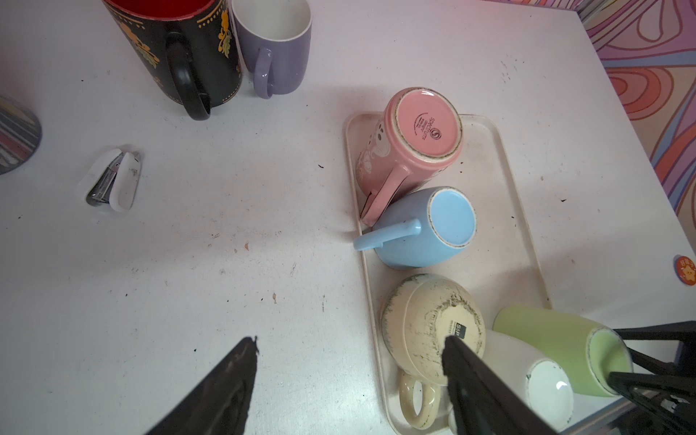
Which half of the picture would contain the stapler at pixel [113, 180], right or left, after a flip that keeps the top and bottom edges where they are?
=> Right
Sweeping the pale green mug at pixel [558, 339] closer to the stapler at pixel [113, 180]: fingers go on which side of the pale green mug at pixel [558, 339], right or left, in the camera view?
=> Right
Compared with the spot now at the image centre, does the pale green mug at pixel [558, 339] slip out of the picture later or earlier when the camera turns left?
=> Earlier
